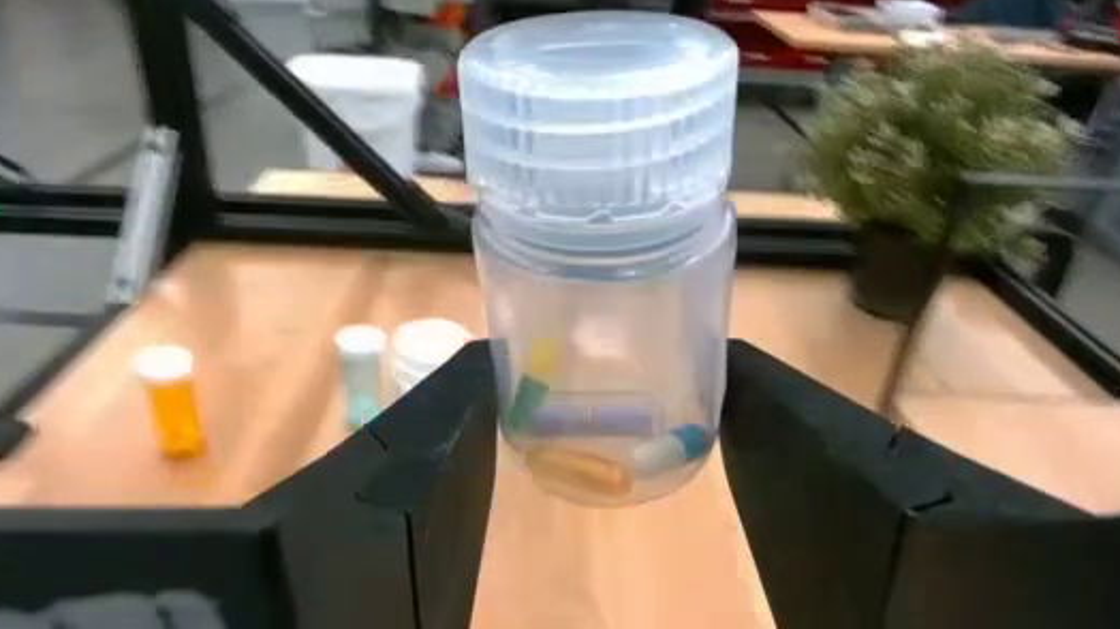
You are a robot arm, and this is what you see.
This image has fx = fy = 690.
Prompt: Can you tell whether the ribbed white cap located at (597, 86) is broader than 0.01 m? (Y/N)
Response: Y

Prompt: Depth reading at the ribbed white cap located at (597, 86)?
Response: about 0.075 m

